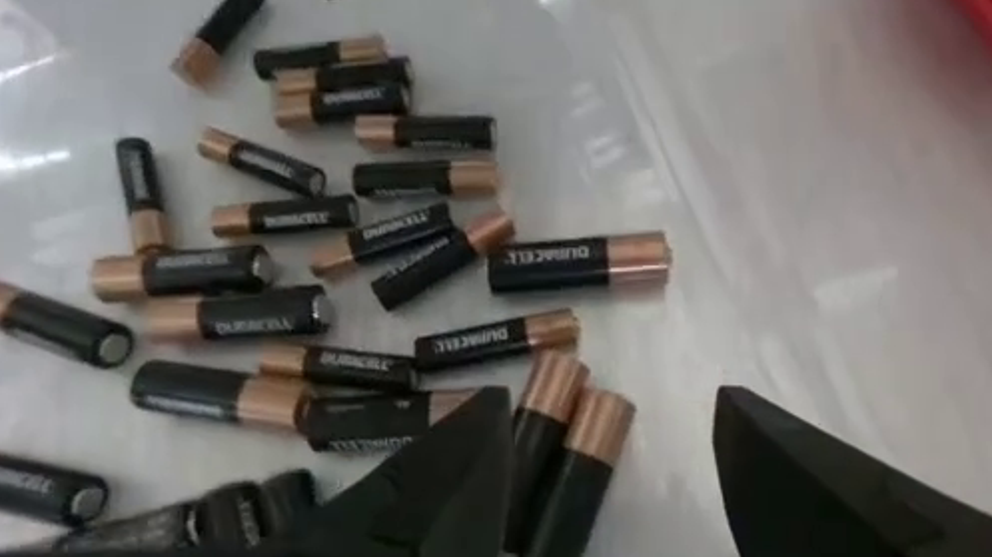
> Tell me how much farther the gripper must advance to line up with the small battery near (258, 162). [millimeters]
104 millimeters
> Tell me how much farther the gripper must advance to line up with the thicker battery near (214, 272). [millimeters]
76 millimeters
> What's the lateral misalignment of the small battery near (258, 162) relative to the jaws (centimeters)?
10.3 centimeters left
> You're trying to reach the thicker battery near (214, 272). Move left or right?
left
